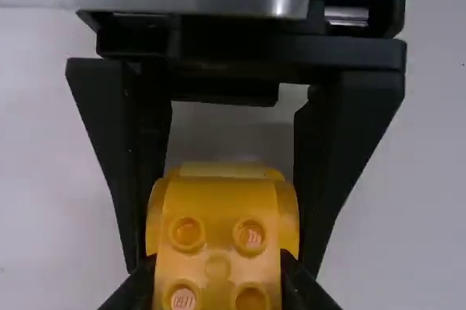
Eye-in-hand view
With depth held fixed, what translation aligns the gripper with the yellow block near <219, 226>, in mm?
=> 0 mm right, 19 mm up
